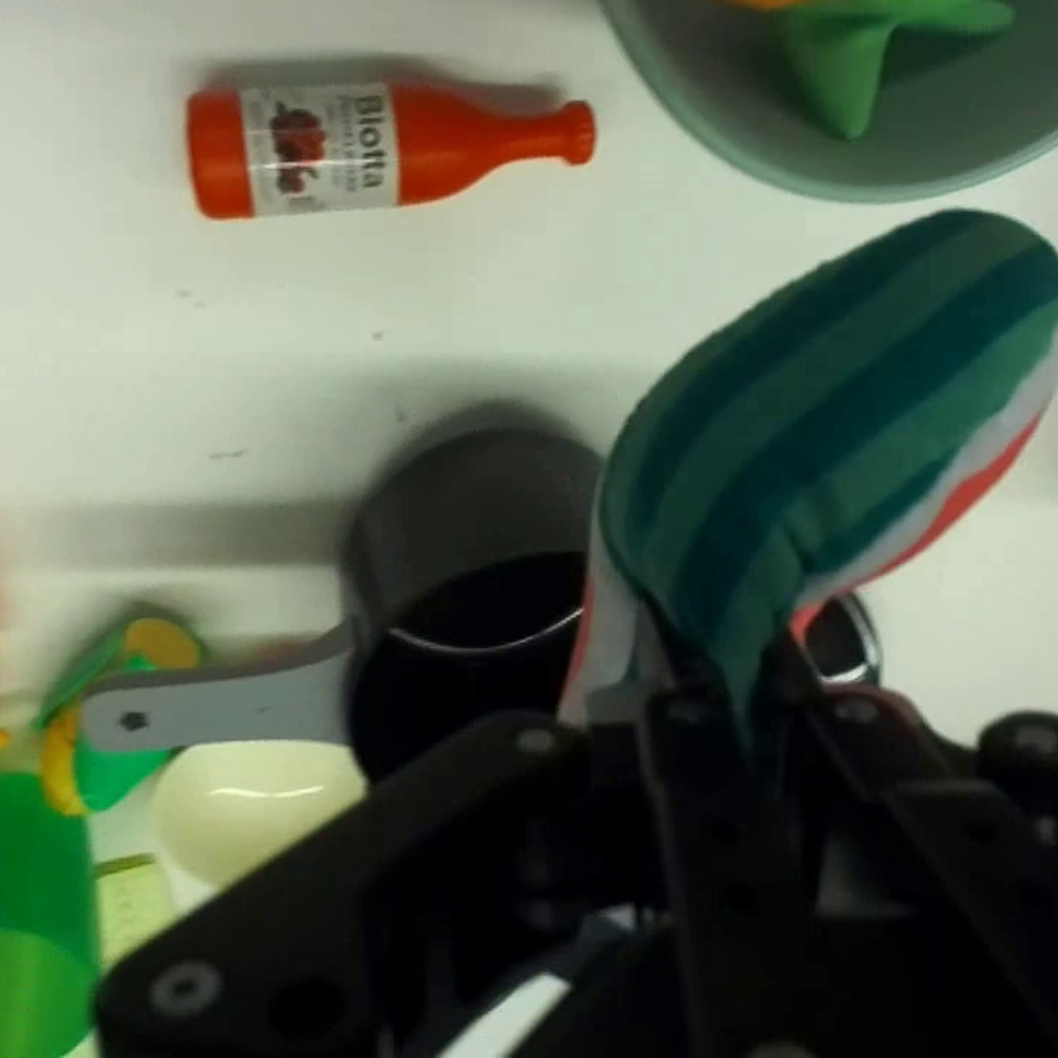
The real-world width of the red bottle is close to 3.2 cm.
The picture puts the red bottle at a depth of 28.6 cm.
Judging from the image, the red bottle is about 10.9 cm long.
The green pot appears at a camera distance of 26.4 cm.
